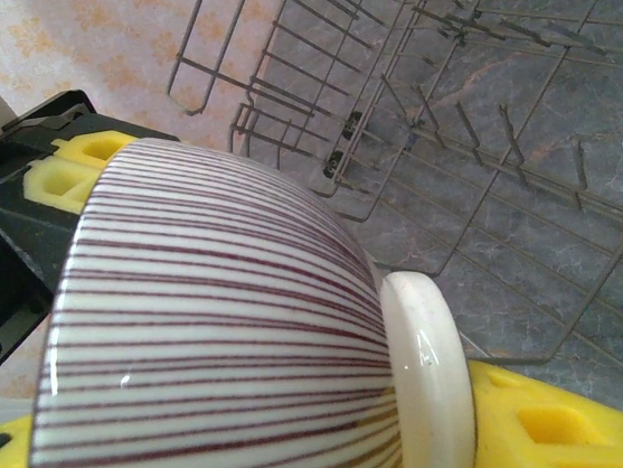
- How far away does pixel (x=13, y=190) sit from the point where this was shot? In mm, please.
= 123
- How far away does pixel (x=387, y=113) sit from the point where this was shot? In mm, please.
= 511
- How far away does pixel (x=343, y=40) sit from the point where this was shot? In mm, please.
= 609
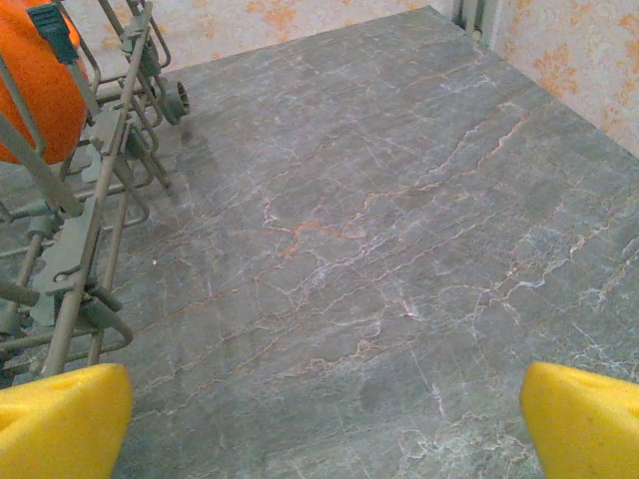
- How far away does pixel (x=77, y=185) sit from the point where this was shot? In mm, please.
= 284
- How far away does pixel (x=287, y=301) sit from the point where this was shot? In mm, please.
= 201
- How far away does pixel (x=42, y=290) sit from the point where this was shot? In mm, please.
= 126
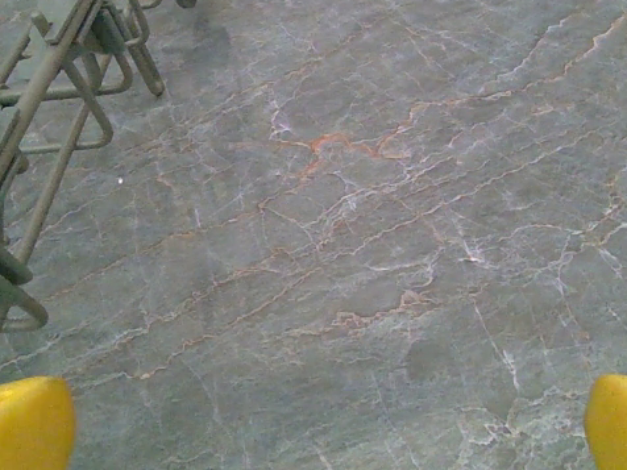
- How far away does pixel (x=215, y=30) sit from the point where this was shot? In mm, please.
= 282
- How far away does pixel (x=261, y=130) sit from the point where this was shot? In mm, please.
= 231
- How far away does pixel (x=113, y=327) sit from the point where this was shot? In mm, please.
= 182
